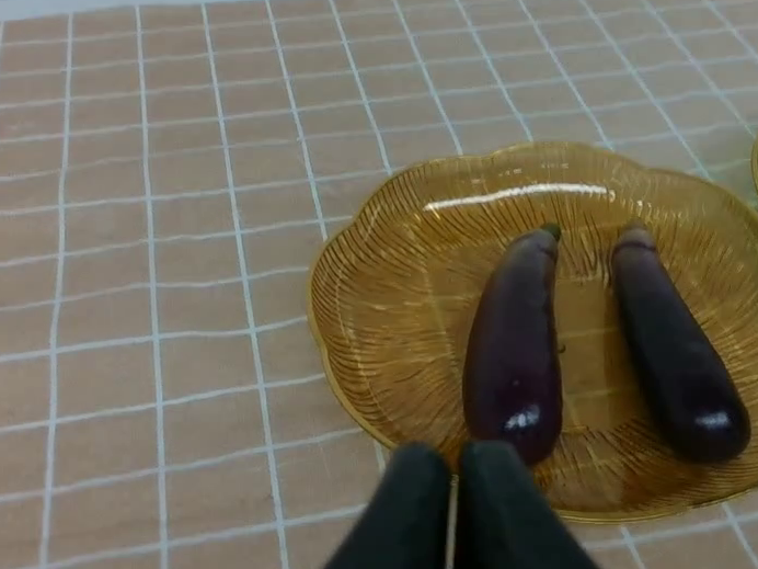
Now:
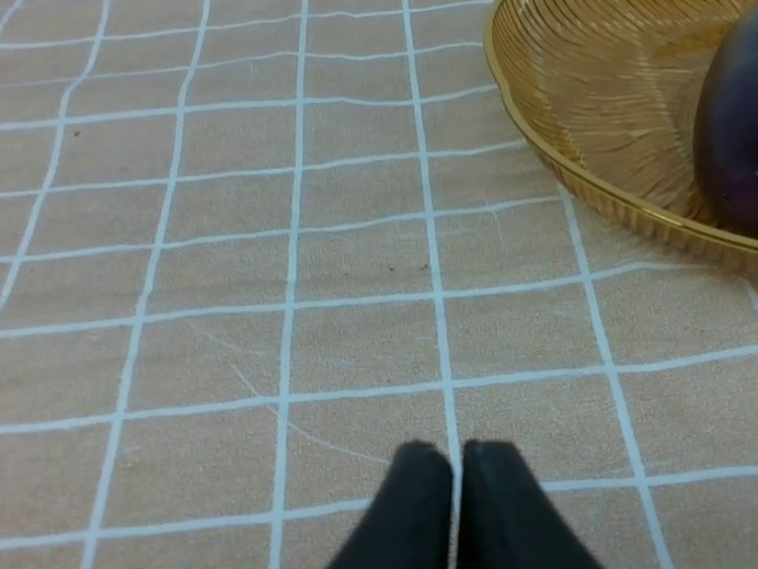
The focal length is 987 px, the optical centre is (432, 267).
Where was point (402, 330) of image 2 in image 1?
[254, 561]
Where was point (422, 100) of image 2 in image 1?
[257, 328]
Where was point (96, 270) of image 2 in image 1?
[0, 519]
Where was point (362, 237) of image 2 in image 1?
[216, 472]
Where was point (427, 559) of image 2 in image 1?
on the gripper
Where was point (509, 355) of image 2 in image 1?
out of view
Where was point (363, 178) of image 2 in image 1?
[213, 413]
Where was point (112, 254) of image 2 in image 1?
[11, 503]
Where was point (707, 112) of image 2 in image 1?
[471, 369]
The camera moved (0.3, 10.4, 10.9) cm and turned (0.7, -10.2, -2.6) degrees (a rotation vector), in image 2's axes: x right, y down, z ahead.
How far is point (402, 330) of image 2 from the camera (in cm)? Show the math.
In image 1: (254, 561)
Lens distortion: small
Corrected for the turn = (254, 561) rotated by (-0.7, 10.2, 2.6) degrees = (418, 565)
Shift in y = 565 − 330 = 235 px
Pixels from centre = 565 − 267 = 298 px
Depth = (focal length × move down − pixels from centre × move ahead) / shift = (987 × 10.4 − 298 × 10.9) / 235 = (10264.8 − 3248.2) / 235 = 7016.6 / 235 = 29.9 cm
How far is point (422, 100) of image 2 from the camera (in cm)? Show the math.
In image 1: (257, 328)
Lens distortion: small
Corrected for the turn = (257, 328) rotated by (-0.7, 10.2, 2.6) degrees = (432, 335)
Shift in y = 335 − 100 = 235 px
Pixels from centre = 335 − 267 = 68 px
Depth = (focal length × move down − pixels from centre × move ahead) / shift = (987 × 10.4 − 68 × 10.9) / 235 = (10264.8 − 741.2) / 235 = 9523.6 / 235 = 40.5 cm
